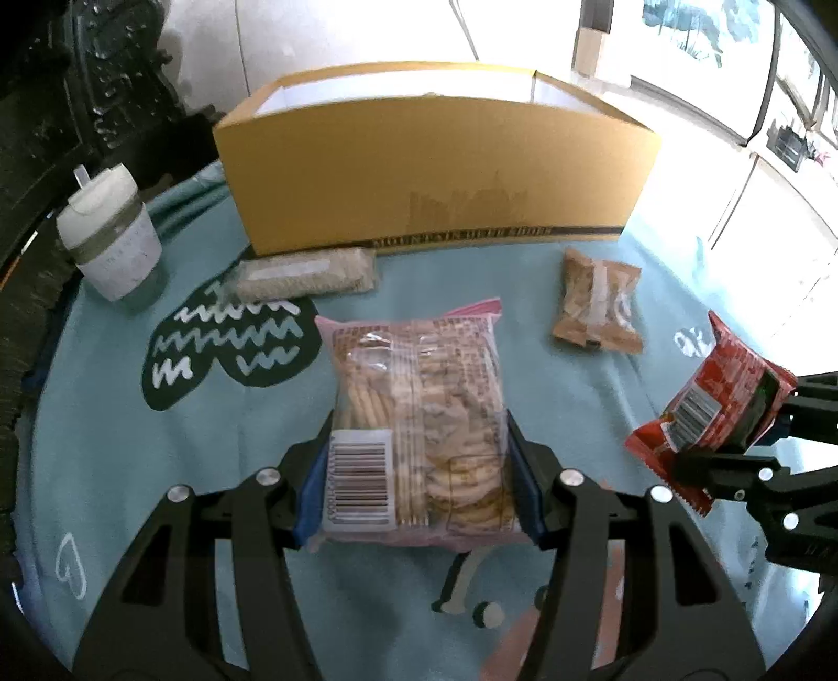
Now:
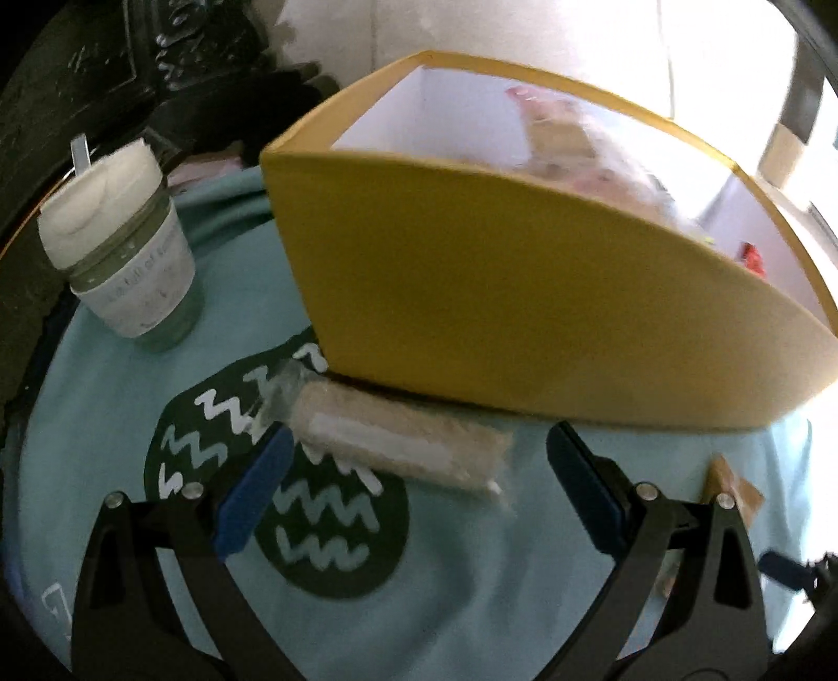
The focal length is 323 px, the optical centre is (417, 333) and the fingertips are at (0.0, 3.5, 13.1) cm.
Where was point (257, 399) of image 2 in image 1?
[216, 298]
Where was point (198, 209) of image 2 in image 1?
[157, 215]
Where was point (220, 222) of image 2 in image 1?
[170, 223]
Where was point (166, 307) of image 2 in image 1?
[147, 265]
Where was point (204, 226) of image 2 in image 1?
[161, 226]
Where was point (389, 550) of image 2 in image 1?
[311, 343]
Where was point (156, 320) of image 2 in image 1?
[142, 276]
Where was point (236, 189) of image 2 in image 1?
[180, 196]
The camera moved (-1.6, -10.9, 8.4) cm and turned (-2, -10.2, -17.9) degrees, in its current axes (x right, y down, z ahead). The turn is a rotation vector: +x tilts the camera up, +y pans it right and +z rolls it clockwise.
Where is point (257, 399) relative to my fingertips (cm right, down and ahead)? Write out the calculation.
Match in image 1: (216, 298)
Lens distortion: too large to triangulate
Depth by eye ≈ 14.9 cm
Right of the camera ≈ -8.2 cm
Down from the camera ≈ 3.4 cm
From the fingertips = (right, down, depth) - fingertips = (-8.2, 3.4, 14.9) - (0.0, 3.5, 13.1) = (-8.2, -0.1, 1.8) cm
Would the fingertips close on that exact spot? no
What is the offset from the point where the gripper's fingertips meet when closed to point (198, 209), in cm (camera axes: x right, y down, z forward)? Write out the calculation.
Match in image 1: (157, 215)
Lens distortion: too large to triangulate
Depth by eye ≈ 18.8 cm
Right of the camera ≈ -16.5 cm
Down from the camera ≈ -9.3 cm
From the fingertips = (right, down, depth) - fingertips = (-16.5, -9.3, 18.8) - (0.0, 3.5, 13.1) = (-16.5, -12.8, 5.7) cm
Would the fingertips close on that exact spot? no
